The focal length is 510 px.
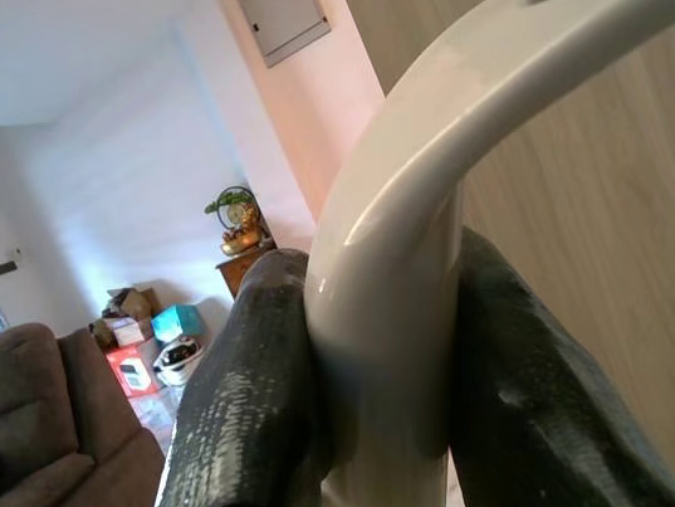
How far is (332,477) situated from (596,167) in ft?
2.940

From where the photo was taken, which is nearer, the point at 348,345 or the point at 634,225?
the point at 348,345

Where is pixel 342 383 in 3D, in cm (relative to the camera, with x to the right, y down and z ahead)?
(0.1, 1.8, 7.1)

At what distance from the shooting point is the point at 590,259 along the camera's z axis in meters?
0.893

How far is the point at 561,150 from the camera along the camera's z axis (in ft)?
2.796

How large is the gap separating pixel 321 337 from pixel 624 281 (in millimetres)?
955

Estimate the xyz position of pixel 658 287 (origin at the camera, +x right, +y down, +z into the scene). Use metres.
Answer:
(0.538, 0.058, 0.880)

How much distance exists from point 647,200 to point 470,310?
923mm

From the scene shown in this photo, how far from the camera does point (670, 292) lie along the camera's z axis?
0.877m

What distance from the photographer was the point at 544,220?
0.893 meters

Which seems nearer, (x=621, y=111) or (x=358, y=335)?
(x=358, y=335)

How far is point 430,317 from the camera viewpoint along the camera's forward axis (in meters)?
0.065

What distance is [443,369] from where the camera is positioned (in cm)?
6.9

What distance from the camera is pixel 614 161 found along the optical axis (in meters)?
0.840

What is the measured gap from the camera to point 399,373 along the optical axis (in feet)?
0.226

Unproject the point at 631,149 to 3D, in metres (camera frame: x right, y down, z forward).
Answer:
(0.463, -0.164, 0.829)

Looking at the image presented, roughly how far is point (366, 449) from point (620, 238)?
926 mm

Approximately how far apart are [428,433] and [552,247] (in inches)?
35.65

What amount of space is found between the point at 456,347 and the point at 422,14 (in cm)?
87.9

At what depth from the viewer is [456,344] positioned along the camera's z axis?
0.068 m
